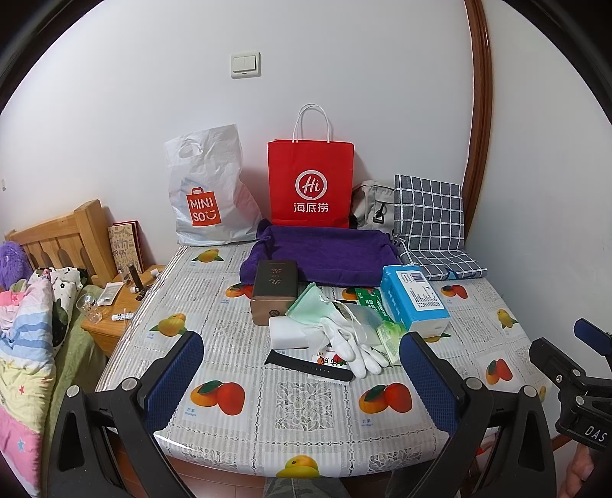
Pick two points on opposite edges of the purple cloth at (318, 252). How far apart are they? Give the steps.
Physical size ≈ 35.8 cm
Edges: (251, 251), (396, 255)
Size in the image = sqrt((396 - 251)^2 + (255 - 251)^2) = 145 px
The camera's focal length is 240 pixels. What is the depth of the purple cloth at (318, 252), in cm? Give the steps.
Distance from the camera = focal length * physical size / size in the image = 240 * 35.8 / 145 = 59.3 cm
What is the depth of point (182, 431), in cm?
23.4
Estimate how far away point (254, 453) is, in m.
0.225
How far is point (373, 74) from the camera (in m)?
0.518
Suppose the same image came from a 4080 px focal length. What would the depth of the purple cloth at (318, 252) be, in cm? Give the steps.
Distance from the camera = focal length * physical size / size in the image = 4080 * 35.8 / 145 = 1007.3 cm
